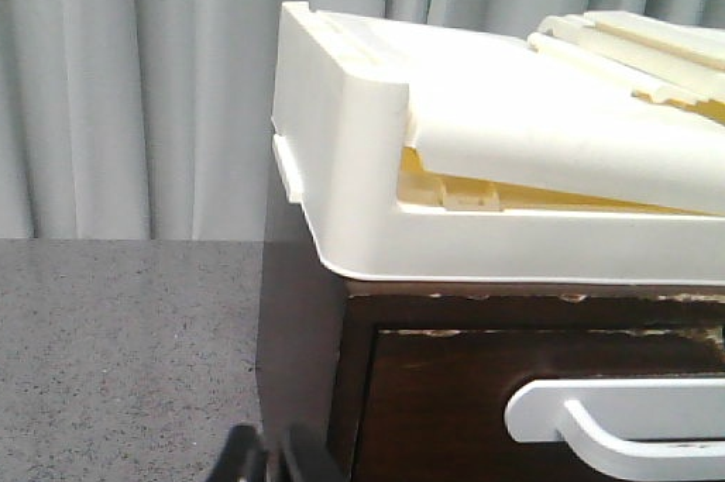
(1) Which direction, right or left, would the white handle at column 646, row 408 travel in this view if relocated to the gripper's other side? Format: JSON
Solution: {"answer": "left"}
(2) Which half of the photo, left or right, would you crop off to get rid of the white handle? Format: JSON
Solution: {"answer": "right"}
